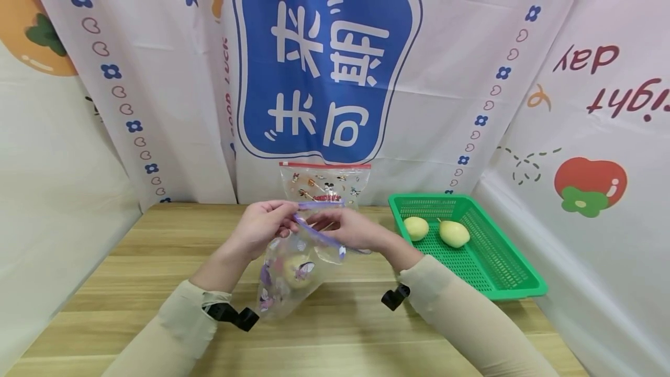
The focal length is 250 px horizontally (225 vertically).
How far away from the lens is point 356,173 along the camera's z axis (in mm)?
726

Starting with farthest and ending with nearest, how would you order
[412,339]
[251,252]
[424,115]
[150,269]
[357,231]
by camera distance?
[424,115] → [150,269] → [412,339] → [357,231] → [251,252]

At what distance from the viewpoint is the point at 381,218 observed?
2.550 ft

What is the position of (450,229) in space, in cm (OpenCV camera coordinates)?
(29.6, 12.2, 69.4)

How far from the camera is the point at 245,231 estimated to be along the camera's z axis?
37.3 cm

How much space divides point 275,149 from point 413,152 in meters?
0.40

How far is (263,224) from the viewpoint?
386 mm

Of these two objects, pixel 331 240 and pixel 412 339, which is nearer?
pixel 331 240

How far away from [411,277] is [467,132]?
1.837 ft

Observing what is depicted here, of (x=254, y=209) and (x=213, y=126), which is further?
(x=213, y=126)

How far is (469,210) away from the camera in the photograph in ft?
2.46

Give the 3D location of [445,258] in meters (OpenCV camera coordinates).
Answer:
(0.279, 0.210, 0.687)

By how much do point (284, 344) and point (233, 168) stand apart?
20.71 inches

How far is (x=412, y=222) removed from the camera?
68.5 cm

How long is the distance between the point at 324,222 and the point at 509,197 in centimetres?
56.5

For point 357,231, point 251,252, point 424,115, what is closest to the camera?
point 251,252

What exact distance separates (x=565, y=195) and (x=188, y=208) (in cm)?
98.1

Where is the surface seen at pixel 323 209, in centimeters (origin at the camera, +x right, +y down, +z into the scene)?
(-3.7, 4.3, 46.9)

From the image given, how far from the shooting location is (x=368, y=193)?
32.97 inches

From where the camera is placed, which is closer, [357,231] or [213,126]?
[357,231]

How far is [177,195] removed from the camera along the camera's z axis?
782 millimetres

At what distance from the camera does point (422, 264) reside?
0.37 meters

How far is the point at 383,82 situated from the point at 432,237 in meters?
0.49
